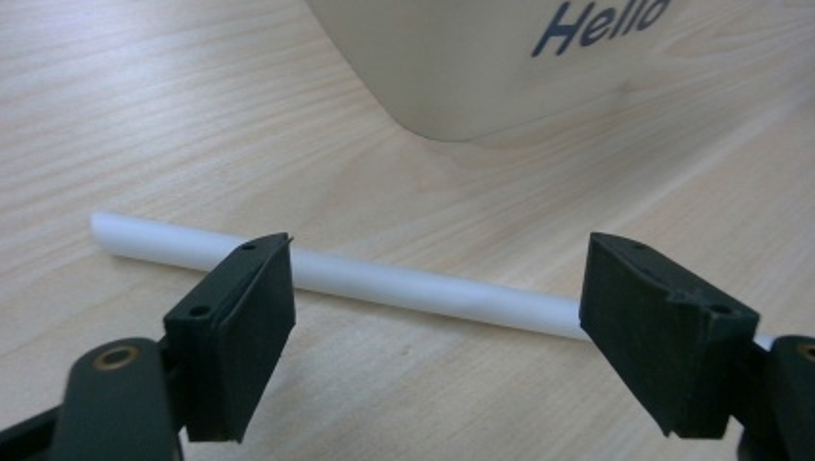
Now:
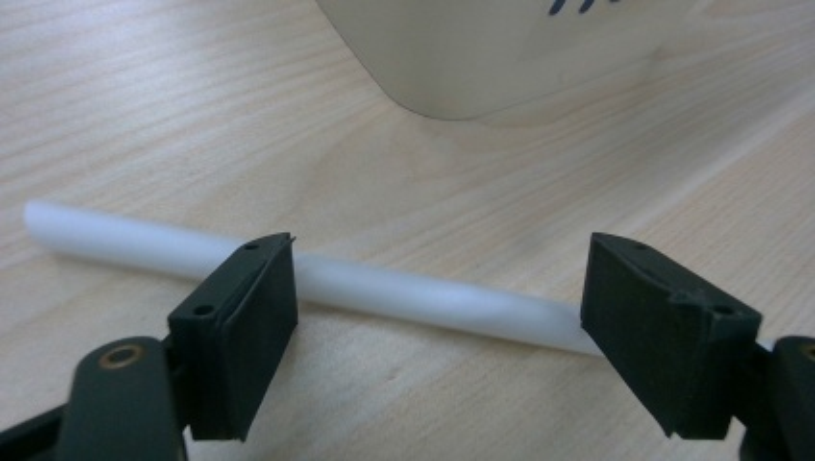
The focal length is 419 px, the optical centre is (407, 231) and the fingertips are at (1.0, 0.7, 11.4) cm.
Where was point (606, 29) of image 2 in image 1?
[580, 67]
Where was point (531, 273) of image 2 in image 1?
[520, 270]
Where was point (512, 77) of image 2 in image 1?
[501, 106]
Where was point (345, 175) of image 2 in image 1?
[360, 187]
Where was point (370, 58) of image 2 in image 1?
[378, 88]
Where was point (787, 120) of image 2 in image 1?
[733, 145]
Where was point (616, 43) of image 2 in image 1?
[589, 78]
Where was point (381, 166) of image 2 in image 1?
[391, 179]
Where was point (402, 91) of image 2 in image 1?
[407, 116]
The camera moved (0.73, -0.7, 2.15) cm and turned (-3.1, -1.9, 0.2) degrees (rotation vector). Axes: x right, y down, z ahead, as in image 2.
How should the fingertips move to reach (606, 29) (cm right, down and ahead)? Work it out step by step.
Match in image 1: (580, 67)
Lens distortion: small
With the camera's turn undone = (580, 67) rotated by (3.1, 1.9, -0.2) degrees = (600, 37)
Shift in y = 37 - 29 = 8 px, too small to triangulate
Estimated depth ≈ 14.4 cm
Right of the camera = (x - centre x) * depth / focal length = (606 - 407) * 14.4 / 419 = 6.8 cm
Down from the camera = (y - centre y) * depth / focal length = (29 - 231) * 14.4 / 419 = -6.9 cm
From the fingertips = (right, down, depth) - fingertips = (6.8, -6.9, 14.4) - (1.0, 0.7, 11.4) = (5.8, -7.6, 3.0) cm
Between the fingers? no
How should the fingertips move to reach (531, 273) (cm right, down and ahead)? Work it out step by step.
Match in image 1: (520, 270)
Lens distortion: small
With the camera's turn undone = (520, 270) rotated by (3.1, 1.9, -0.2) degrees = (535, 247)
Shift in y = 247 - 273 = -26 px
Pixels from centre = 247 - 231 = 16 px
Depth = (focal length * move down - pixels from centre * move ahead) / shift = (419 * (-0.7) - 16 * 2.15) / (-26) = (-293.3 - 34.4) / (-26) = -327.7 / (-26) = 12.6 cm
Right of the camera = (x - centre x) * depth / focal length = (531 - 407) * 12.6 / 419 = 3.7 cm
Down from the camera = (y - centre y) * depth / focal length = (273 - 231) * 12.6 / 419 = 1.3 cm
From the fingertips = (right, down, depth) - fingertips = (3.7, 1.3, 12.6) - (1.0, 0.7, 11.4) = (2.7, 0.6, 1.2) cm
Between the fingers? maybe
